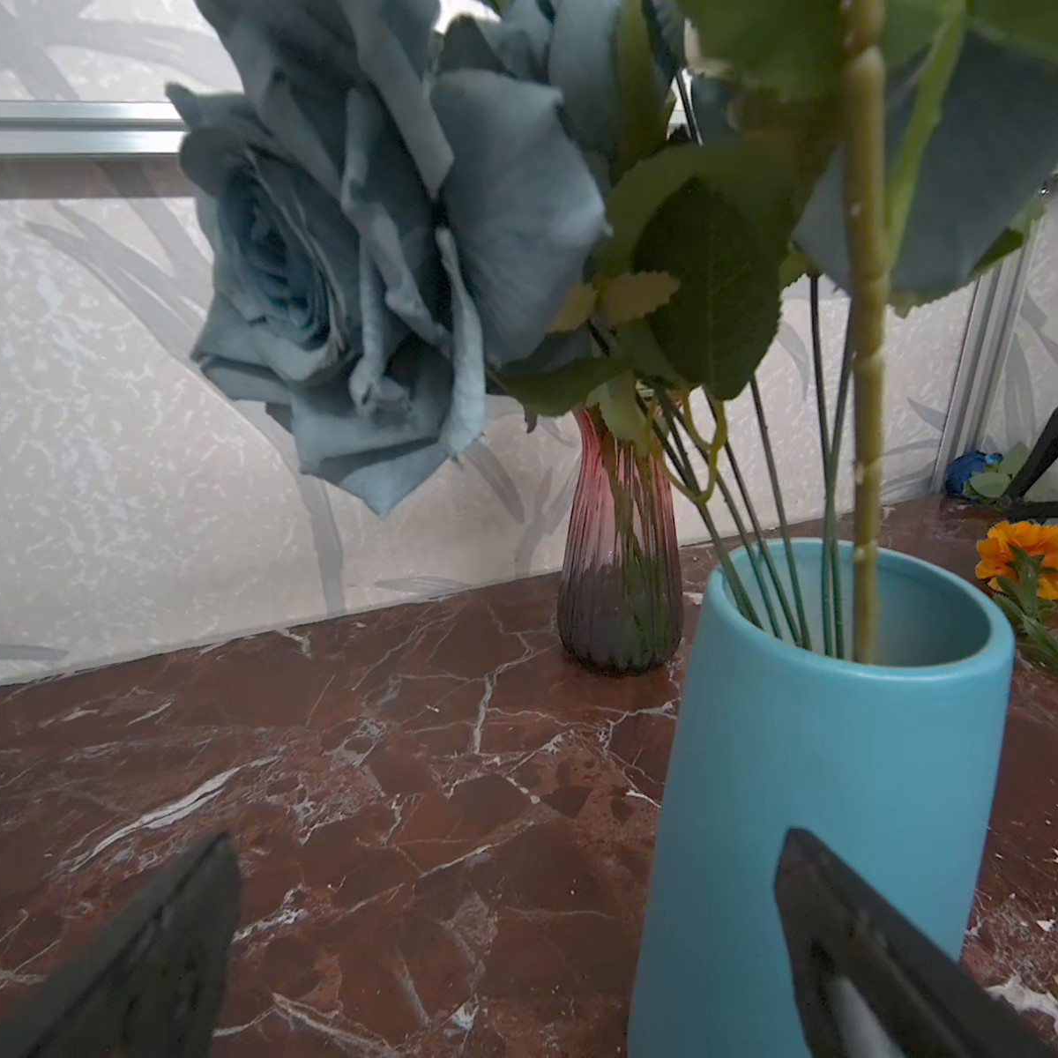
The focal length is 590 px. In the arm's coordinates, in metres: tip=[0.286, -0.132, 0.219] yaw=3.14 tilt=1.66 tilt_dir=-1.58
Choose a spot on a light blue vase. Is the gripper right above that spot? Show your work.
Light blue vase: at (825, 779)
Going straight down, the gripper lands: below the picture
Gap right in the picture ≈ 0.072 m
Gap up in the picture ≈ 0.034 m
Picture right, in the arm's axes = (cos(yaw), sin(yaw)) = (cos(3.14), sin(3.14)) = (-1.000, 0.002)
Picture up, in the arm's axes = (-sin(yaw), cos(yaw)) = (-0.002, -1.000)
Move = gap right · picture right + gap up · picture up = 0.072 · (-1.000, 0.002) + 0.034 · (-0.002, -1.000) = (-0.072, -0.034) m
Target = tip + move = (0.286, -0.132) + (-0.072, -0.034) = (0.214, -0.166) m
Length of the move = √((-0.072)² + (-0.034)²) = 0.080 m
Lined up (within 0.02 m)? 0.080 ≥ 0.02, so no
